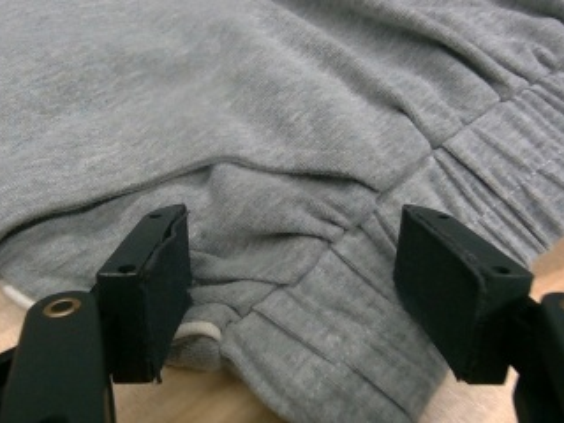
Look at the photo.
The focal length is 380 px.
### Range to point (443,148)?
14.2 cm

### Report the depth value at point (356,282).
10.6 cm

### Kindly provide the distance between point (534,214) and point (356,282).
6.7 cm

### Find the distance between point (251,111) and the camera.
14.7 cm

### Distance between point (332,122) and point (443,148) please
4.2 cm

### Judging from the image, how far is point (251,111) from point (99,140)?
5.7 cm

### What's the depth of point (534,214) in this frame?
12.7 cm

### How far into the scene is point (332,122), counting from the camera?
13.8 cm

